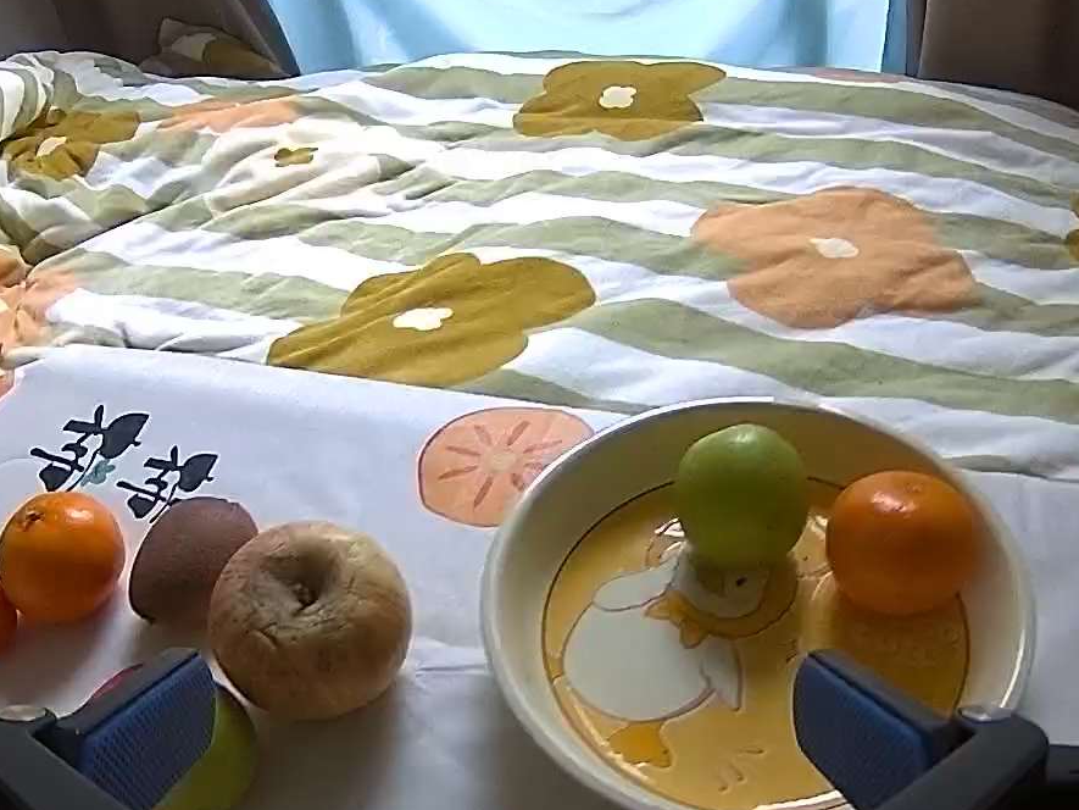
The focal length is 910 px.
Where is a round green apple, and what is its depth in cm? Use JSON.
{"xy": [738, 482], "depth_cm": 32.0}
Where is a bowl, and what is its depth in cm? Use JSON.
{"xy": [637, 455], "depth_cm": 37.4}
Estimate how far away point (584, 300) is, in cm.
81.5
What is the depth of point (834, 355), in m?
0.729
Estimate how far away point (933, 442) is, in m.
0.628
